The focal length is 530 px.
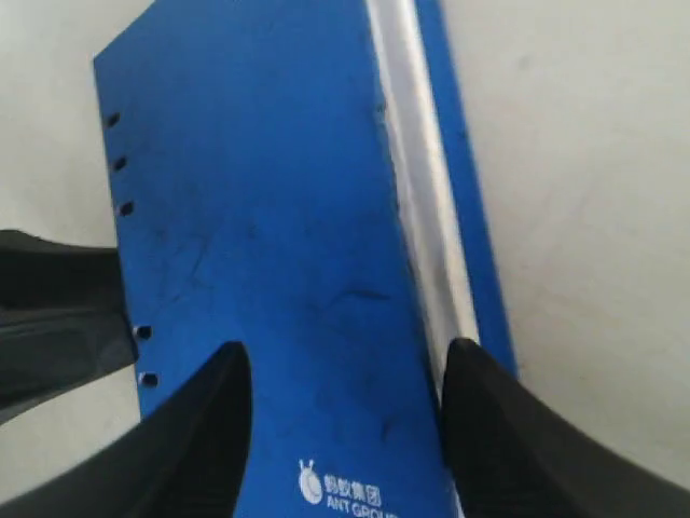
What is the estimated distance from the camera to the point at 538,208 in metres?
0.129

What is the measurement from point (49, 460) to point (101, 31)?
27.5 cm

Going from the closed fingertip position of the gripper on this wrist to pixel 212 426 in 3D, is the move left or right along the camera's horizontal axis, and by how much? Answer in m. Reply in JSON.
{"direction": "left", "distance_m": 0.024}

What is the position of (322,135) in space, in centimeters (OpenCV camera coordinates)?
(-0.5, -2.7, 13.8)

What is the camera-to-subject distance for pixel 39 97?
1.101 ft

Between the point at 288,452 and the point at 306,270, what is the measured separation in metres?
0.052

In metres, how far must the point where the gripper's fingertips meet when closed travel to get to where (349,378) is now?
0.013

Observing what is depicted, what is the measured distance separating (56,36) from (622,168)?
1.042 ft

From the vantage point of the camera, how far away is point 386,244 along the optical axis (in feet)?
0.413

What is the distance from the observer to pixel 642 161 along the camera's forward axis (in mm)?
114

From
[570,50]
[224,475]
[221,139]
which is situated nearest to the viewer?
[224,475]

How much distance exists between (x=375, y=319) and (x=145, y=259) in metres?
0.104

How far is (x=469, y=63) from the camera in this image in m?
0.139

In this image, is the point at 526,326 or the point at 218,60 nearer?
the point at 526,326

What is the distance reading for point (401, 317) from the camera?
123 mm

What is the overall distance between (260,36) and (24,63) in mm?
275

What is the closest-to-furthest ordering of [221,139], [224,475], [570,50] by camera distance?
[224,475], [570,50], [221,139]

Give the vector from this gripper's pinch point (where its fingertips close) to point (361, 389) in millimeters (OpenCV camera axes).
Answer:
(3, 4, 11)

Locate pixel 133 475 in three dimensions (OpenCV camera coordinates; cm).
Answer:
(-2.7, 3.1, 6.9)

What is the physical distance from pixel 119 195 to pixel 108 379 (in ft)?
0.435

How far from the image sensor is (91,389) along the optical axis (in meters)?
0.305

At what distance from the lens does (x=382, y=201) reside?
0.415ft

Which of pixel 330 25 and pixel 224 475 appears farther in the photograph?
pixel 330 25

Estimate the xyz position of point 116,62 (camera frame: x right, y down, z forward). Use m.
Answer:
(-0.085, -0.066, 0.202)

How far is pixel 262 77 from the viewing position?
15.2 centimetres

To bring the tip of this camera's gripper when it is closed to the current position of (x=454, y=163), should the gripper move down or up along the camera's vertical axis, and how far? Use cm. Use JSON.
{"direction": "up", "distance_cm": 5.2}
